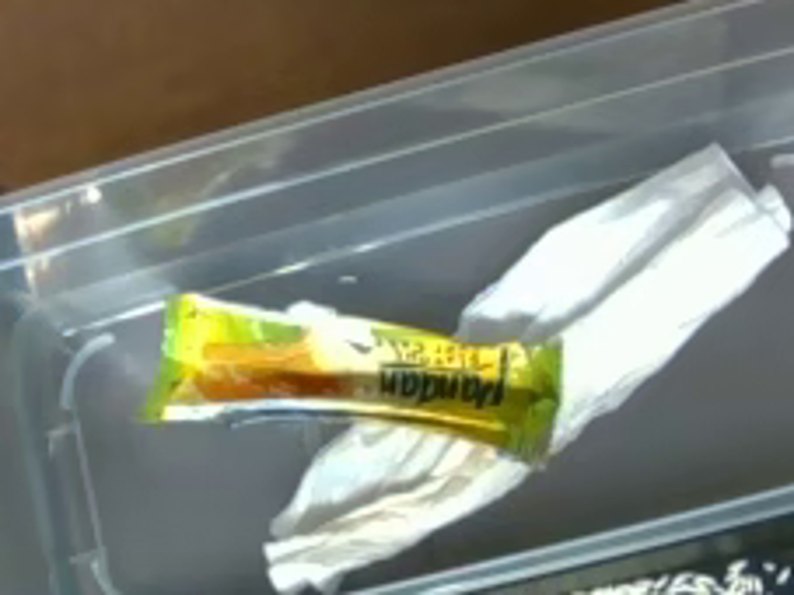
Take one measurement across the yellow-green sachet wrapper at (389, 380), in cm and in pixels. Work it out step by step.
Real span ≈ 12.9 cm
Edges: (160, 357), (557, 398)
Apparent span = √((557 - 160)² + (398 - 357)²) = 399 px
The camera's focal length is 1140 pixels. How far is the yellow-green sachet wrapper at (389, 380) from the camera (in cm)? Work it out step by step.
Distance from the camera = focal length × real span / apparent span = 1140 × 12.9 / 399 = 36.9 cm
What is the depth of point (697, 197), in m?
0.357
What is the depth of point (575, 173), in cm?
37.6
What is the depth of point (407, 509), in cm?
36.1
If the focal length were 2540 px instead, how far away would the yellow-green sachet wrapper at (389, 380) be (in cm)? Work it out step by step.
Distance from the camera = focal length × real span / apparent span = 2540 × 12.9 / 399 = 82.1 cm
